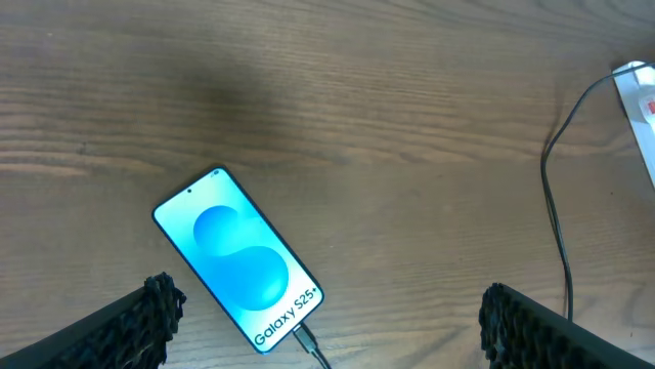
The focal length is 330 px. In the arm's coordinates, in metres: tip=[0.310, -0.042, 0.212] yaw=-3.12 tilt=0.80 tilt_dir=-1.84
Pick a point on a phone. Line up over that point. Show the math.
Phone: at (242, 264)
Where the gripper would land: (259, 292)
Error right in the picture ≈ -0.017 m
Error up in the picture ≈ 0.022 m
Picture right, in the arm's axes = (cos(yaw), sin(yaw)) = (cos(-3.12), sin(-3.12)) = (-1.000, -0.022)
Picture up, in the arm's axes = (-sin(yaw), cos(yaw)) = (0.022, -1.000)
Move = error right × picture right + error up × picture up = -0.017 × (-1.000, -0.022) + 0.022 × (0.022, -1.000) = (0.017, -0.022) m
New position = tip + move = (0.310, -0.042) + (0.017, -0.022) = (0.327, -0.064) m
Distance to move = √(0.017² + (-0.022)²) = 0.028 m
Already lined up (within 0.02 m)? 0.028 ≥ 0.02, so no
